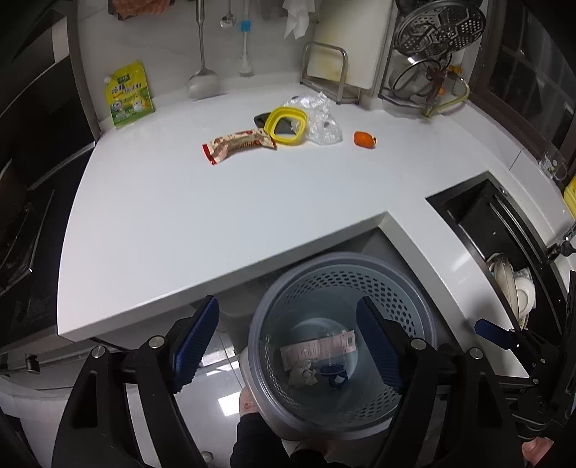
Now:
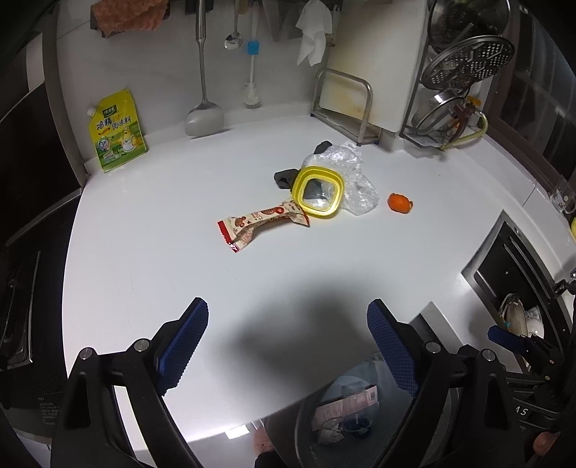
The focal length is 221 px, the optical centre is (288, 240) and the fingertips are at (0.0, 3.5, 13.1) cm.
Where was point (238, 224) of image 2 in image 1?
[216, 142]
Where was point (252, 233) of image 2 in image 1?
[227, 151]
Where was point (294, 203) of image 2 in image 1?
[264, 131]
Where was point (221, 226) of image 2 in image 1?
[205, 147]
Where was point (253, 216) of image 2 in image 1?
[228, 136]
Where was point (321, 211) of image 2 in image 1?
[287, 140]
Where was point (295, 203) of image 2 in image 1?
[265, 132]
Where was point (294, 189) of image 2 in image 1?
[267, 124]
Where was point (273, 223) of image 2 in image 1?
[247, 147]
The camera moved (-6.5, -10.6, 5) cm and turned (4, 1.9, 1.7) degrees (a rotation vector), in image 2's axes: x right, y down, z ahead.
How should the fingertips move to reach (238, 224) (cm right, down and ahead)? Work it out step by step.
In image 1: (216, 142)
Lens distortion: too large to triangulate
Depth by eye ≈ 25.8 cm
Right of the camera ≈ -6.0 cm
Down from the camera ≈ -2.0 cm
Offset = (right, down, depth) - fingertips = (-6.0, -2.0, 25.8) - (0.0, 3.5, 13.1) = (-6.0, -5.5, 12.7) cm
Between the fingers? no
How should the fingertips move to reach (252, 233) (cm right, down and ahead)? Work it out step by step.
In image 1: (227, 151)
Lens distortion: too large to triangulate
Depth by eye ≈ 27.9 cm
Right of the camera = (x - centre x) · depth / focal length = (252 - 288) · 27.9 / 221 = -4.5 cm
Down from the camera = (y - centre y) · depth / focal length = (233 - 240) · 27.9 / 221 = -0.9 cm
Offset = (right, down, depth) - fingertips = (-4.5, -0.9, 27.9) - (0.0, 3.5, 13.1) = (-4.5, -4.4, 14.8) cm
Between the fingers? no
